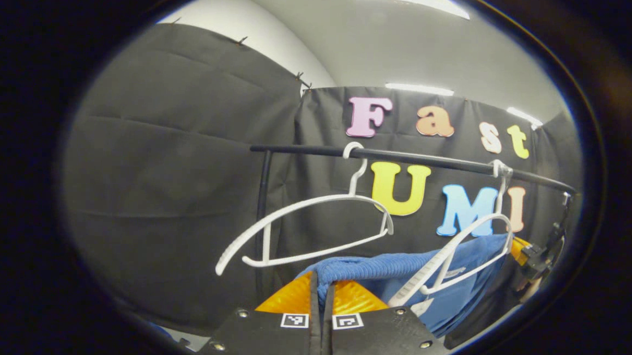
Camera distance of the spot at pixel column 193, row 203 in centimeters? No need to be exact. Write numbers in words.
sixty-five centimetres
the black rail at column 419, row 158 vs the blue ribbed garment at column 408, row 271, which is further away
the black rail
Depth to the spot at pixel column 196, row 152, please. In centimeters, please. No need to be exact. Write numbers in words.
sixty-seven centimetres
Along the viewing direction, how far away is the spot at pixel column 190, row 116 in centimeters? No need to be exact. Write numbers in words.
sixty-three centimetres
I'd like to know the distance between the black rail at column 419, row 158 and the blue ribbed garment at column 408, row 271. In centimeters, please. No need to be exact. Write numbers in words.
twenty-five centimetres
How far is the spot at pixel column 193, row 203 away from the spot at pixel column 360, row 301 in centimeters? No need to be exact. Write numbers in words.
eighty-three centimetres
